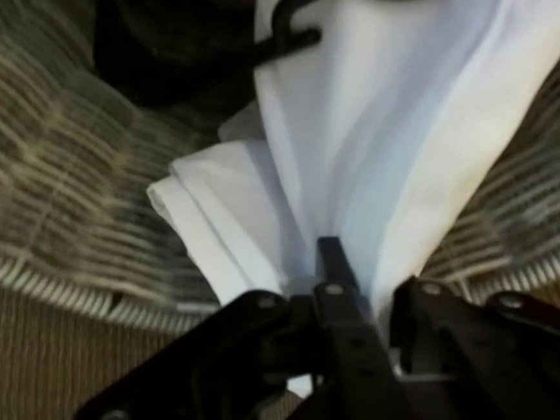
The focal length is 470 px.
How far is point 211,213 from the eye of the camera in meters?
0.165

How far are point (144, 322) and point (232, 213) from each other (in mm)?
55

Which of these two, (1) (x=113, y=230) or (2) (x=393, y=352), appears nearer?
(2) (x=393, y=352)

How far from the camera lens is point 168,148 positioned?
0.230 meters

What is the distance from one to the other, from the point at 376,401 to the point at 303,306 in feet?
0.166

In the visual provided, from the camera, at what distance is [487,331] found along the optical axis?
102 mm

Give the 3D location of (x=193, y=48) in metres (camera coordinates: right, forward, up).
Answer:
(-0.047, 0.256, 0.087)

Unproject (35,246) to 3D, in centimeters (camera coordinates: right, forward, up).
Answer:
(-8.8, 16.7, -1.3)

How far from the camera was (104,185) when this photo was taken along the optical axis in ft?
0.657

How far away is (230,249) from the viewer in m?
0.160

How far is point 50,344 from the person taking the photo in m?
0.221

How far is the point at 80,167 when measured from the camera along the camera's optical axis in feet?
0.646

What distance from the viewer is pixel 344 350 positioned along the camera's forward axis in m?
0.095

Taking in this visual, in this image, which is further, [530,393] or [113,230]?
[113,230]

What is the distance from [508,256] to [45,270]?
16.5cm

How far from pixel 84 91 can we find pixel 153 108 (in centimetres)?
3.5

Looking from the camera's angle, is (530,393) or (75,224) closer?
(530,393)
